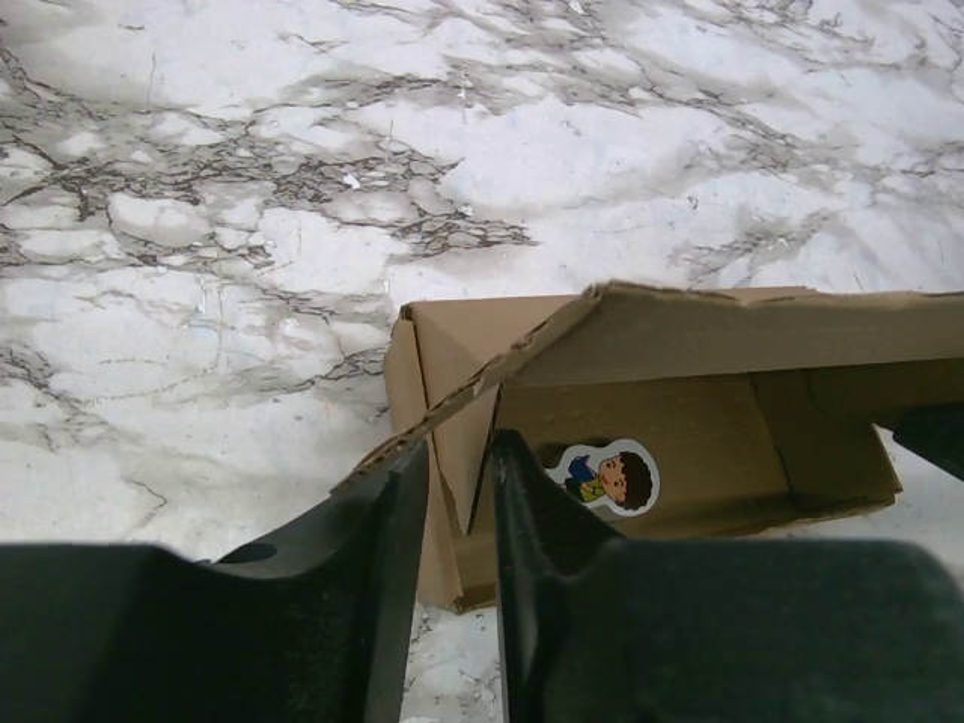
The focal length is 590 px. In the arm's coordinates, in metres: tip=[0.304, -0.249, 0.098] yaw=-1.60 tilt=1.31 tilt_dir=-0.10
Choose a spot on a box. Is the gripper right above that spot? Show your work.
Box: pixel (755, 392)
Spot straight below the gripper: (458, 442)
Offset right in the image ≈ 0.162 m
Offset up in the image ≈ 0.061 m
Image right, in the arm's axes = (cos(yaw), sin(yaw)) = (cos(-1.60), sin(-1.60)) = (-0.029, -1.000)
Image up, in the arm's axes = (-sin(yaw), cos(yaw)) = (1.000, -0.029)
Move = offset right × image right + offset up × image up = 0.162 × (-0.029, -1.000) + 0.061 × (1.000, -0.029) = (0.056, -0.164) m
Target = tip + move = (0.304, -0.249) + (0.056, -0.164) = (0.360, -0.413) m
Length of the move = √(0.056² + (-0.164)²) = 0.173 m
Lined up (within 0.02 m)? 0.173 ≥ 0.02, so no
